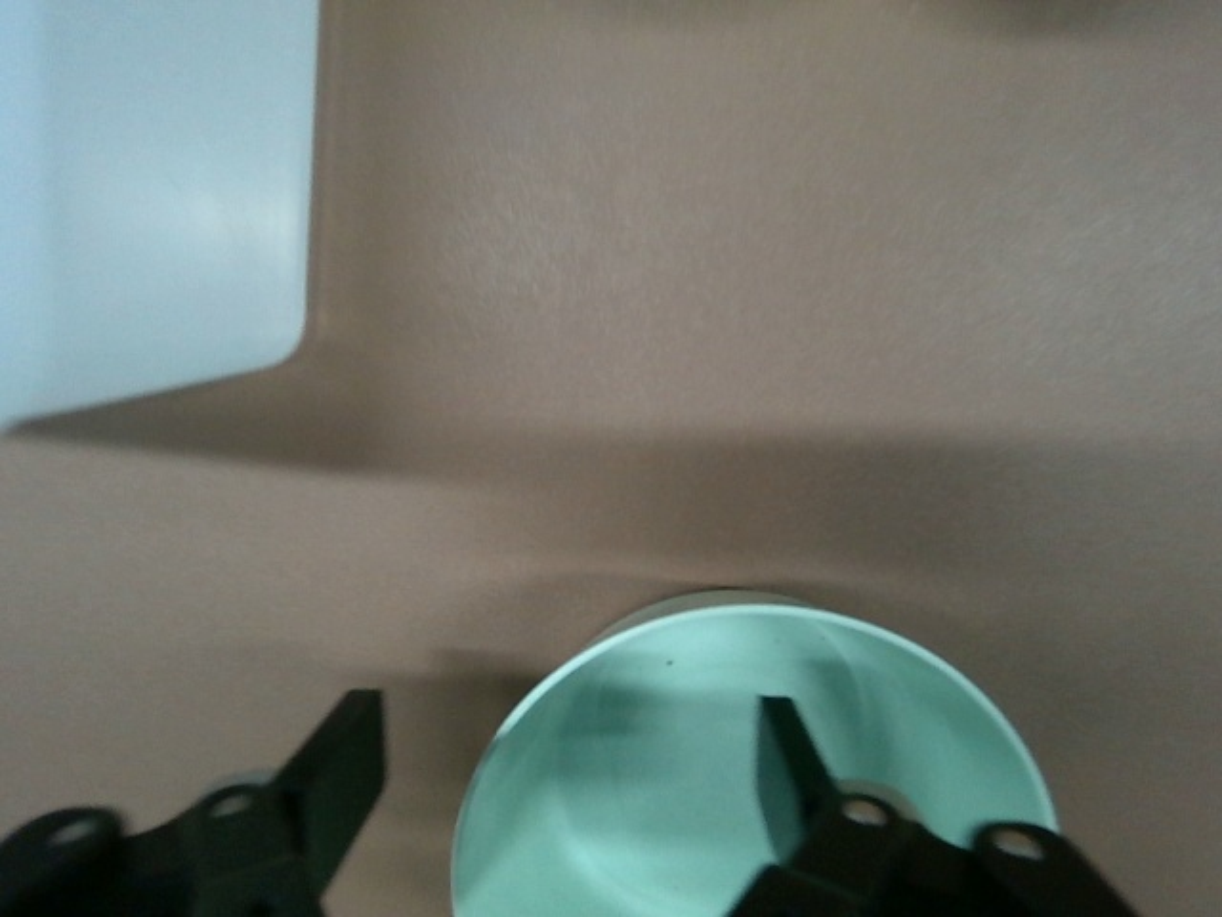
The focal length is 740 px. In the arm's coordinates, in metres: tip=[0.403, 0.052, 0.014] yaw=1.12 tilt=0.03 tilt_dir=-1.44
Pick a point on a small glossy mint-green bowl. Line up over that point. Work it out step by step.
Small glossy mint-green bowl: at (613, 803)
Going straight down, the gripper lands at: (578, 707)
Gap right in the picture: about 0.009 m
Gap up in the picture: about -0.027 m
Picture right, in the arm's axes = (cos(yaw), sin(yaw)) = (cos(1.12), sin(1.12)) = (0.436, 0.900)
Picture up, in the arm's axes = (-sin(yaw), cos(yaw)) = (-0.900, 0.436)
Move = gap right * picture right + gap up * picture up = 0.009 * (0.436, 0.900) + (-0.027) * (-0.900, 0.436) = (0.028, -0.004) m
Goal = tip + move = (0.403, 0.052) + (0.028, -0.004) = (0.431, 0.048) m
Length of the move = sqrt(0.028^2 + (-0.004)^2) = 0.028 m
Lined up before the move (within 0.02 m)? 0.028 >= 0.02, so no
